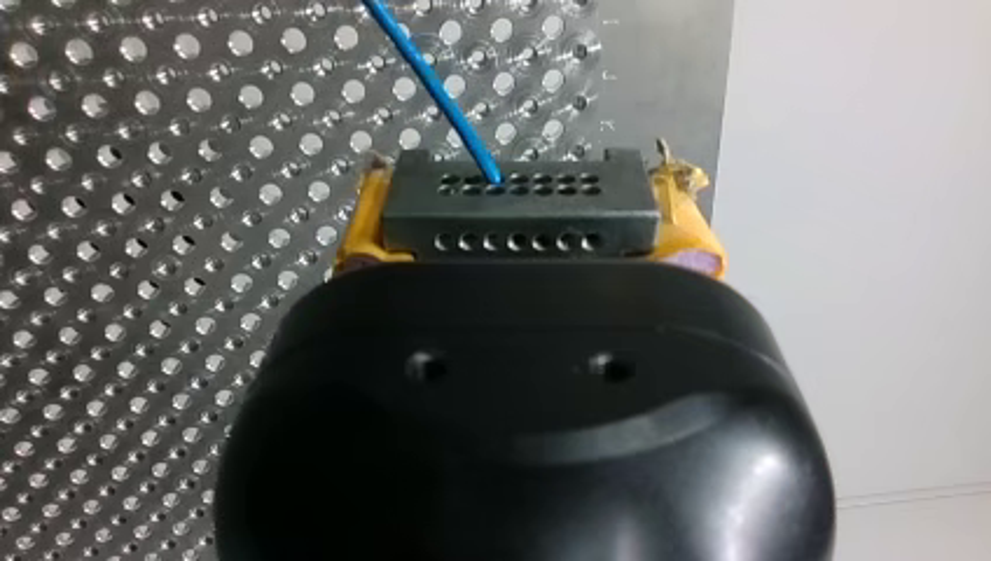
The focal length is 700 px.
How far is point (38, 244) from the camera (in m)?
0.301
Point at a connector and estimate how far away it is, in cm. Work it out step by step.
Location: (515, 204)
Endpoints: (384, 205), (657, 205)
Size in pixels = 657 - 384 = 273 px
Physical size ≈ 4.8 cm
Distance = focal length × physical size / size in pixels = 700 × 4.8 / 273 = 12.3 cm
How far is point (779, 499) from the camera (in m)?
0.075
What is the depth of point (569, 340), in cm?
8.2
